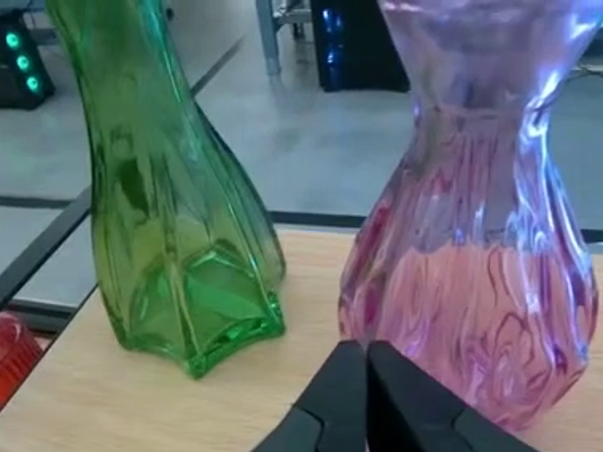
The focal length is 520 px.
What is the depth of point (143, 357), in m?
0.18
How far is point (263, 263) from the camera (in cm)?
16.7
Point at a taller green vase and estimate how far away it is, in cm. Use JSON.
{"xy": [186, 245], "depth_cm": 15.0}
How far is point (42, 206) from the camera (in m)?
2.08
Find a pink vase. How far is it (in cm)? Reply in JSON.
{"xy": [468, 279], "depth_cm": 11.4}
